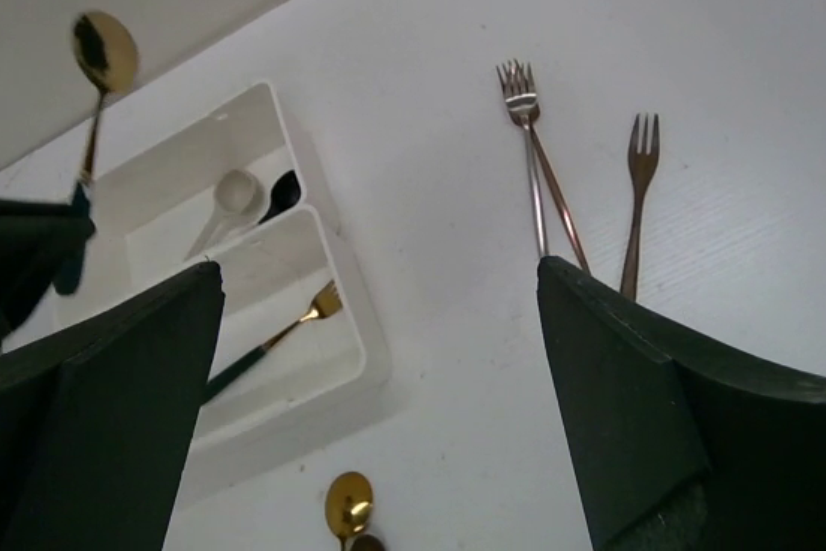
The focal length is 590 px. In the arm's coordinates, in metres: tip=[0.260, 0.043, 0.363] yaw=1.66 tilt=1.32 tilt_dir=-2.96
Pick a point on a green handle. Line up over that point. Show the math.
Green handle: at (237, 369)
Spot straight below the gripper: (562, 400)
Offset right in the picture ≈ -0.281 m
Offset up in the picture ≈ 0.037 m
Picture right, in the arm's axes = (cos(yaw), sin(yaw)) = (cos(1.66), sin(1.66)) = (-0.089, 0.996)
Picture up, in the arm's axes = (-sin(yaw), cos(yaw)) = (-0.996, -0.089)
Move = offset right · picture right + offset up · picture up = -0.281 · (-0.089, 0.996) + 0.037 · (-0.996, -0.089) = (-0.012, -0.283) m
Goal = tip + move = (0.260, 0.043) + (-0.012, -0.283) = (0.248, -0.240) m
Length of the move = √((-0.012)² + (-0.283)²) = 0.283 m
Lined up before moving (within 0.02 m)? 0.283 ≥ 0.02, so no
